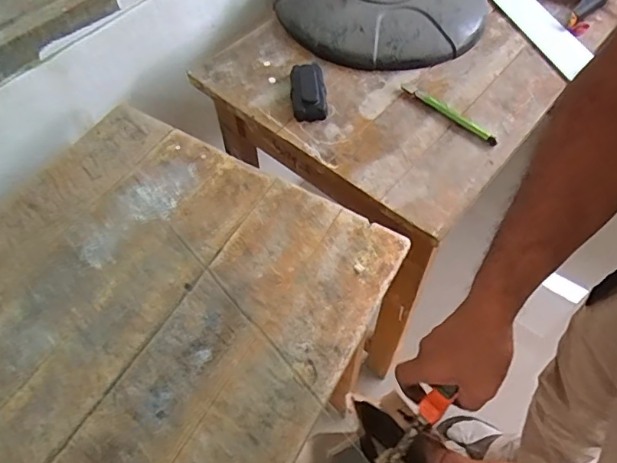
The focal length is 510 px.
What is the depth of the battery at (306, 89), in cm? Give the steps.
Edge pixels: (305, 63), (311, 122)
True size: about 9.2 cm
Apparent size = sqrt((311 - 305)^2 + (122 - 63)^2) = 59 px
Depth = focal length * true size / apparent size = 510 * 9.2 / 59 = 79.5 cm
